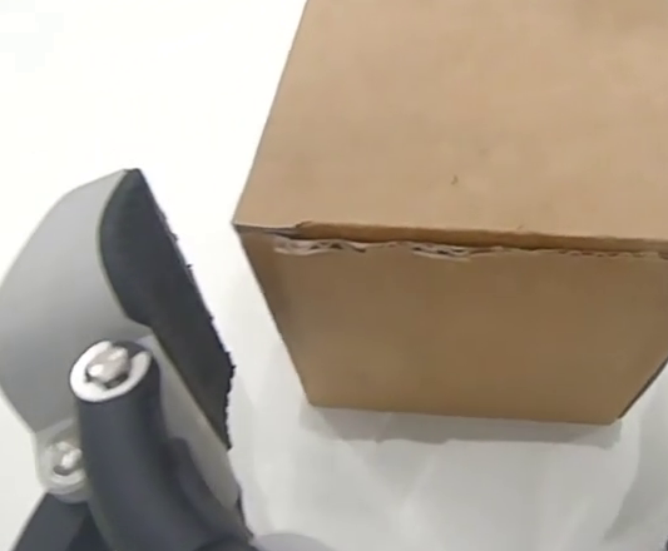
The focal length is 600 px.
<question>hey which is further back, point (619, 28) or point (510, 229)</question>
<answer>point (619, 28)</answer>
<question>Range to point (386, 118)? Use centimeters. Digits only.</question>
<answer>11</answer>
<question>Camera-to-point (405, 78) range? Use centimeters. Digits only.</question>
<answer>11</answer>
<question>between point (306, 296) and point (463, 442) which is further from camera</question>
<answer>point (463, 442)</answer>
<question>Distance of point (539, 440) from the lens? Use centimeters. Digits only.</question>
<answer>15</answer>
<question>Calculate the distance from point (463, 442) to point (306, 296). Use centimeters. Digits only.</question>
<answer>7</answer>
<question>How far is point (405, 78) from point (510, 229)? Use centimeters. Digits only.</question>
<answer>4</answer>
